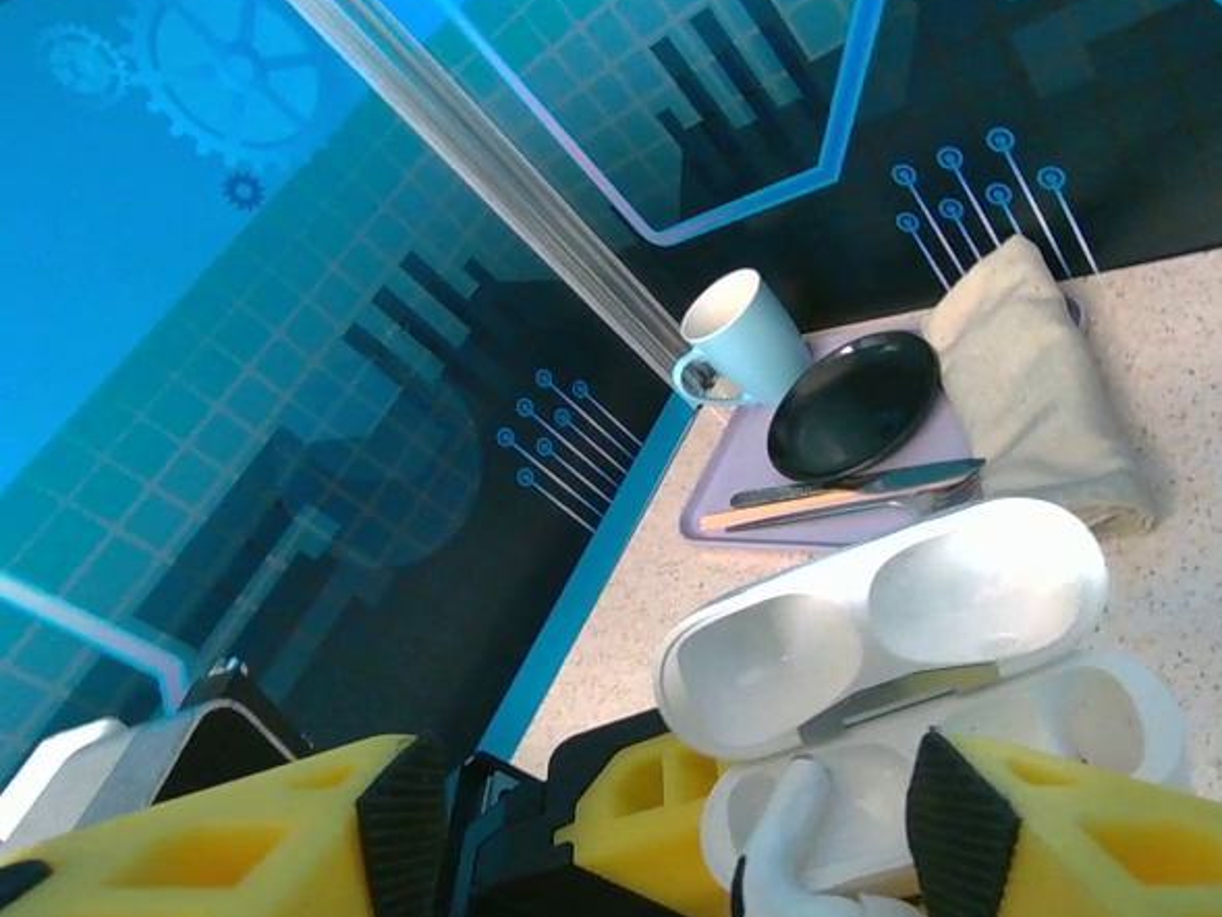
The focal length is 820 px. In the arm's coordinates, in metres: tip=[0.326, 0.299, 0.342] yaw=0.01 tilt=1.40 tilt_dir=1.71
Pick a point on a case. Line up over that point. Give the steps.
Case: pixel (891, 633)
Spot straight below the gripper: (761, 831)
Gap right in the picture: about 0.024 m
Gap up in the picture: about 0.018 m
Picture right, in the arm's axes = (cos(yaw), sin(yaw)) = (cos(0.01), sin(0.01)) = (1.000, 0.010)
Picture up, in the arm's axes = (-sin(yaw), cos(yaw)) = (-0.010, 1.000)
Move = gap right * picture right + gap up * picture up = 0.024 * (1.000, 0.010) + 0.018 * (-0.010, 1.000) = (0.024, 0.018) m
New position = tip + move = (0.326, 0.299) + (0.024, 0.018) = (0.350, 0.317) m
Length of the move = sqrt(0.024^2 + 0.018^2) = 0.030 m
Lined up already (within 0.02 m)? 0.030 >= 0.02, so no
